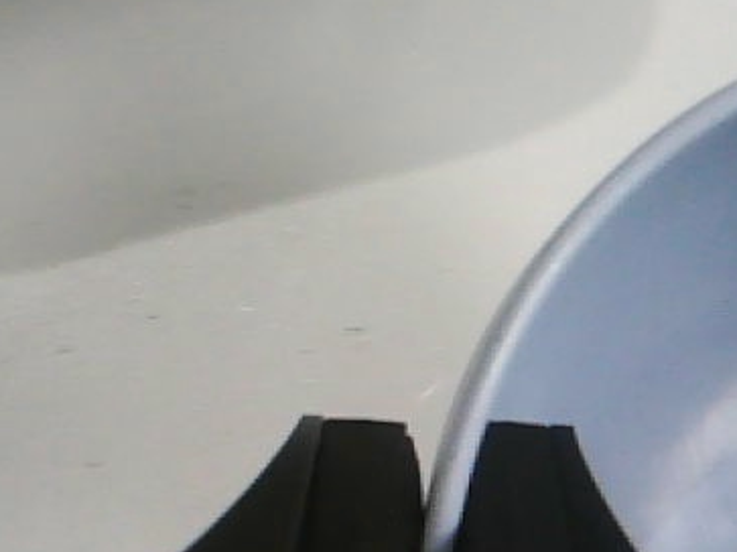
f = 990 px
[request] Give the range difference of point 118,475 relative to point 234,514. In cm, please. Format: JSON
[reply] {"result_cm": 20.6}
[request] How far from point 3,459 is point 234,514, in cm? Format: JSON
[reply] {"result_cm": 23.0}
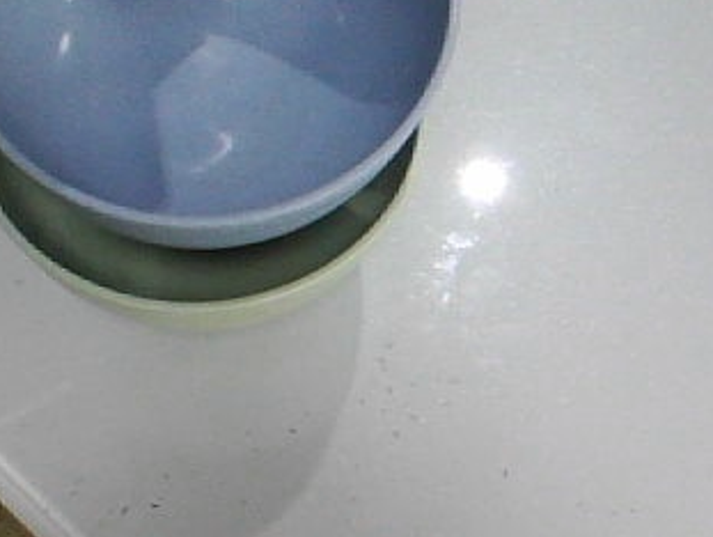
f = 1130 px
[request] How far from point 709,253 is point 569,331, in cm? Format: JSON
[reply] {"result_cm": 5.7}
